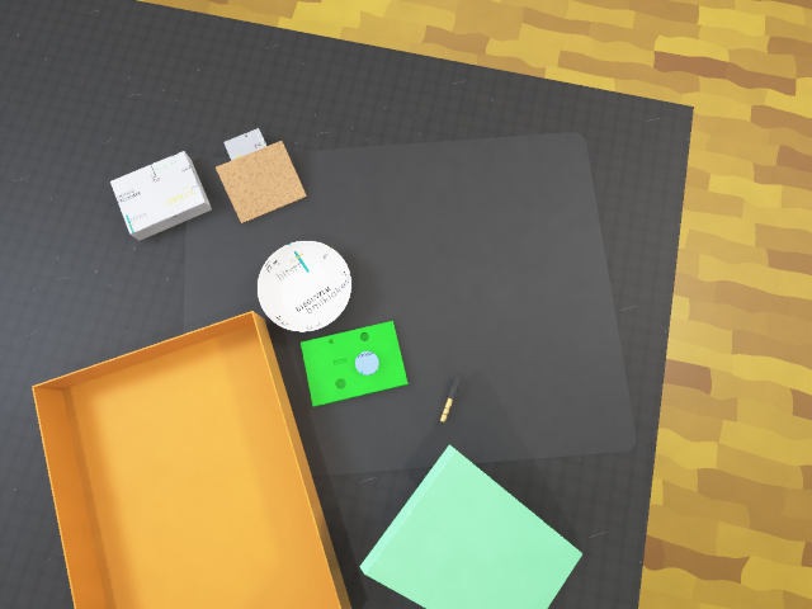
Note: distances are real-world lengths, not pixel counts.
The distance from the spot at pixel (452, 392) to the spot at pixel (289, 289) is 238 mm.
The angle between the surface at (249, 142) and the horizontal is 0°.
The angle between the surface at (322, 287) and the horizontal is 0°.
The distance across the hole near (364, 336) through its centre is 11 mm.
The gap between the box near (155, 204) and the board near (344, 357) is 218 mm.
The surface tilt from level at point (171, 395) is 0°.
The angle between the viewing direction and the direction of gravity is 13°.
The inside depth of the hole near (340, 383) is 7 mm.
